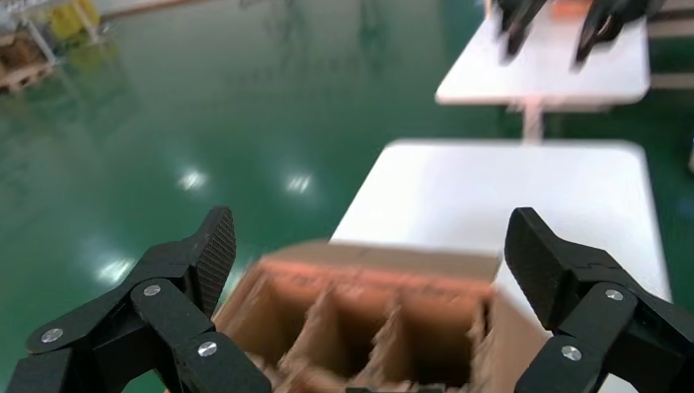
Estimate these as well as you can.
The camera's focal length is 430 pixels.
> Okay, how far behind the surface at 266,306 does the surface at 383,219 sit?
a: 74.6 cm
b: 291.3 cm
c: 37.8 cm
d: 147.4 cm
c
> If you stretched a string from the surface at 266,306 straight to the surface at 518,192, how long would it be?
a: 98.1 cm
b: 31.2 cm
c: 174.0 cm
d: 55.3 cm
d
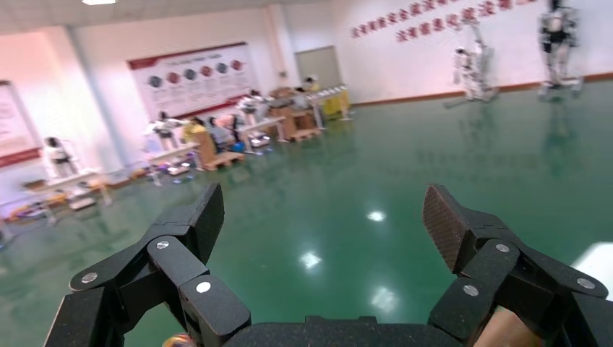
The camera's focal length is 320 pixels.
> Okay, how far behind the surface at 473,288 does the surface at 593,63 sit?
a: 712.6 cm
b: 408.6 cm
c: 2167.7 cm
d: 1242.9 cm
b
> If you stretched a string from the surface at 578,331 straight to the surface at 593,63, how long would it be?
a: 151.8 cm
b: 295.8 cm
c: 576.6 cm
c
